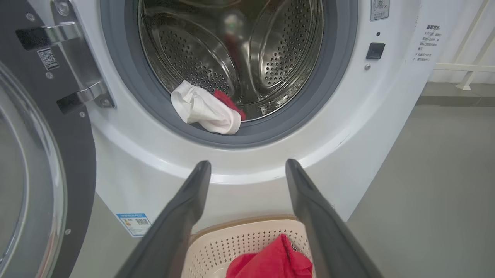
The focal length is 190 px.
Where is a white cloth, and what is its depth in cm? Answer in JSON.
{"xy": [205, 111], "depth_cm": 30.9}
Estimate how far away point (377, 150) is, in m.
0.361
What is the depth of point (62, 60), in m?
0.212
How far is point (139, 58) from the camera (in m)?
0.281
